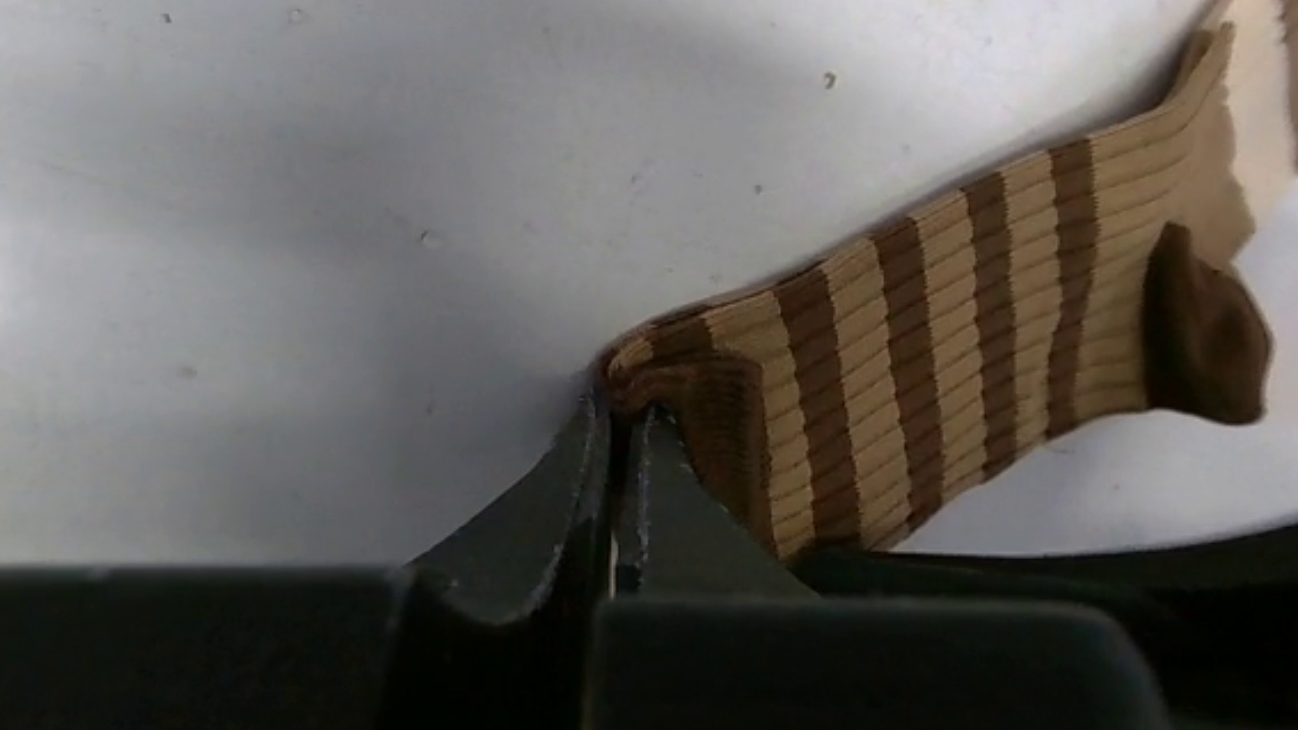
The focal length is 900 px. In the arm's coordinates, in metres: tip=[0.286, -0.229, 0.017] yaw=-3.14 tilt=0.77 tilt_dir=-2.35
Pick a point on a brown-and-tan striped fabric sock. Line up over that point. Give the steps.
Brown-and-tan striped fabric sock: pixel (1058, 294)
Spot straight below the gripper: (600, 396)
Offset right in the picture ≈ 0.110 m
Offset up in the picture ≈ 0.004 m
Picture right, in the arm's axes = (cos(yaw), sin(yaw)) = (cos(-3.14), sin(-3.14)) = (-1.000, -0.002)
Picture up, in the arm's axes = (-sin(yaw), cos(yaw)) = (0.002, -1.000)
Move = offset right × picture right + offset up × picture up = 0.110 × (-1.000, -0.002) + 0.004 × (0.002, -1.000) = (-0.110, -0.004) m
Target = tip + move = (0.286, -0.229) + (-0.110, -0.004) = (0.176, -0.233) m
Distance to move = √((-0.110)² + (-0.004)²) = 0.110 m
Already lined up (within 0.02 m)? 0.110 ≥ 0.02, so no
